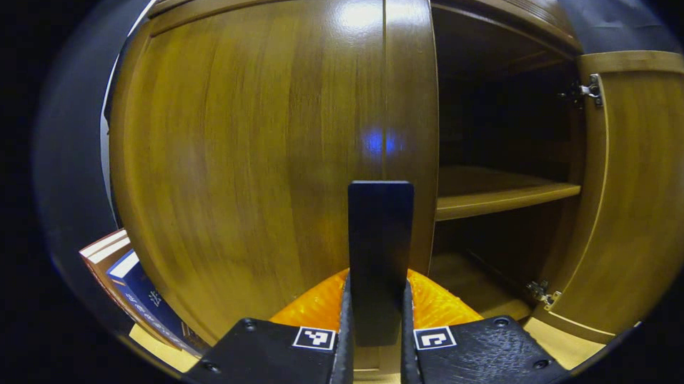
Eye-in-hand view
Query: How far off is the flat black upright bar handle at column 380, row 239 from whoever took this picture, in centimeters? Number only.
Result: 11.5
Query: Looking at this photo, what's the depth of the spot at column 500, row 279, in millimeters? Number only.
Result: 355
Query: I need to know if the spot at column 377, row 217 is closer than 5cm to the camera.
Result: no
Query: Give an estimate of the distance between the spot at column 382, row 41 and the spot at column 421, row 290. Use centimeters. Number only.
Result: 17.2
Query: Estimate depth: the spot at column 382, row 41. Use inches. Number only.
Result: 4.5
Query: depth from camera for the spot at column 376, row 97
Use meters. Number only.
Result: 0.127
